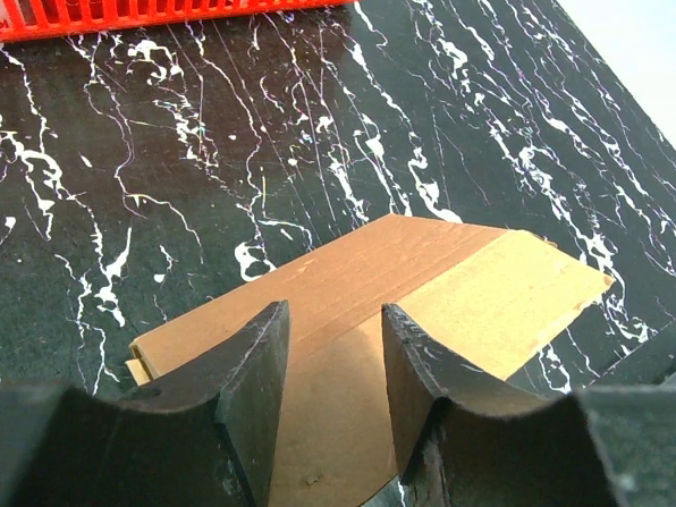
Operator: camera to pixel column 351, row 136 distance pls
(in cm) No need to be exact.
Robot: 38 centimetres.
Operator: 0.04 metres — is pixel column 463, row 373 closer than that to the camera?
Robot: No.
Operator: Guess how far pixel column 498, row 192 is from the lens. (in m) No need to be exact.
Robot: 0.41 metres.
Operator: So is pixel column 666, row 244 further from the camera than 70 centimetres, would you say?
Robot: No.
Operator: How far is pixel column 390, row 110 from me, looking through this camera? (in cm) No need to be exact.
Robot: 41 centimetres.
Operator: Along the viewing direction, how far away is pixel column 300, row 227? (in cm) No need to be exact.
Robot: 32 centimetres.
